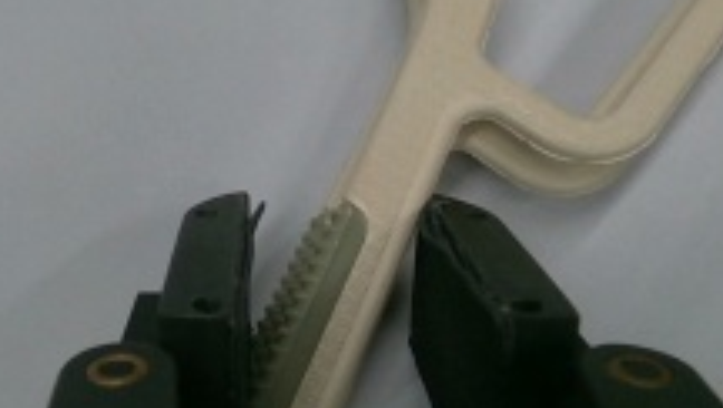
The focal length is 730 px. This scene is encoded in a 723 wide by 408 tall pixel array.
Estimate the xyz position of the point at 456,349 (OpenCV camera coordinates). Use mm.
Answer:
(10, 16, 83)

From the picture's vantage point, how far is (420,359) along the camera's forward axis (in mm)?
98

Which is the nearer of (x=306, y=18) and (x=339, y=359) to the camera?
(x=339, y=359)

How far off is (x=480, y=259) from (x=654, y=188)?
52mm

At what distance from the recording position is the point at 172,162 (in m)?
0.118

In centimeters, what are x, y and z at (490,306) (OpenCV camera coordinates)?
(1.3, 1.0, 7.5)

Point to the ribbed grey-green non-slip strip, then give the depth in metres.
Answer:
[309, 279], 0.091 metres

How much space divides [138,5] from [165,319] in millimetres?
77

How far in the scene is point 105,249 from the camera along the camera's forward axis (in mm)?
112

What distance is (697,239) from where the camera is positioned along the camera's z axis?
120 mm

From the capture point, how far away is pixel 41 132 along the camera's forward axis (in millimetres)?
118

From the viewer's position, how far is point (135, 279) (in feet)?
0.363

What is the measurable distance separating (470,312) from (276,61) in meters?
0.065

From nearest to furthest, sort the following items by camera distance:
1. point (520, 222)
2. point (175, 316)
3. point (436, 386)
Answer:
point (175, 316) → point (436, 386) → point (520, 222)

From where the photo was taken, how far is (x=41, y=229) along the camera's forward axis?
0.112 m

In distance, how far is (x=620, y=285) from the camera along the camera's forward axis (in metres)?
0.116

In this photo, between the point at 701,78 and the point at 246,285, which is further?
the point at 701,78

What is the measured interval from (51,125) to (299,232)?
4.8cm
